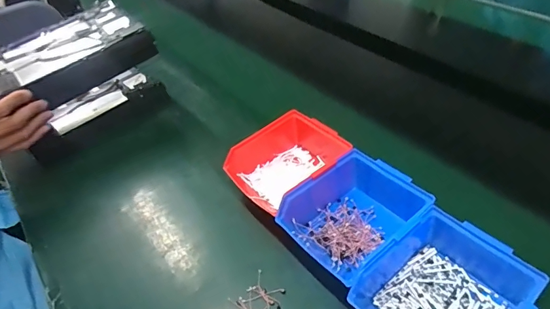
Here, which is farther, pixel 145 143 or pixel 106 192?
pixel 145 143

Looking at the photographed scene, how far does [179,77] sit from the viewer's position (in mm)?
792

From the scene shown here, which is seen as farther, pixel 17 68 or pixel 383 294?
pixel 17 68

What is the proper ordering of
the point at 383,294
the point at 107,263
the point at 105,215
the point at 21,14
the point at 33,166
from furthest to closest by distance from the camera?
the point at 21,14 > the point at 33,166 > the point at 105,215 > the point at 107,263 > the point at 383,294

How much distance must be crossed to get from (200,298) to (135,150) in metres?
0.319

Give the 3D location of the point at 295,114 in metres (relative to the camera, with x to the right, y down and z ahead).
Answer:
(0.029, -0.056, 0.572)

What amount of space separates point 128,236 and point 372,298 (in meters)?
0.317

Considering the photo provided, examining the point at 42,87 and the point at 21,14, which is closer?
the point at 42,87

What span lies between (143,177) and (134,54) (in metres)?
0.189

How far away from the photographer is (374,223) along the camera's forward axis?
48.9 centimetres

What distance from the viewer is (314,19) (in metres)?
1.078

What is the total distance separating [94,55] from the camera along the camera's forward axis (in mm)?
622

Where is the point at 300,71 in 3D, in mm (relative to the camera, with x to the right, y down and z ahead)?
(79, -254, 1222)

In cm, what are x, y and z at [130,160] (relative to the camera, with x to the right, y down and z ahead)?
(-23.9, 0.9, 66.6)

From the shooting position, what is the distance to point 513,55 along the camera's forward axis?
123.9 cm

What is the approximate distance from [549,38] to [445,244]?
40.67 inches

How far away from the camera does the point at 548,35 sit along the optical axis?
115.9 cm

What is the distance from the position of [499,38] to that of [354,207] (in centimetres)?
100.4

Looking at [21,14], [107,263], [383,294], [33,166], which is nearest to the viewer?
[383,294]

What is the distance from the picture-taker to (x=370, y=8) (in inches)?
66.25

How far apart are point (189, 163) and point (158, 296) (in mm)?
232

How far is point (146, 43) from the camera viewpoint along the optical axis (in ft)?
2.026

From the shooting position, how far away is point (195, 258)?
0.492 m
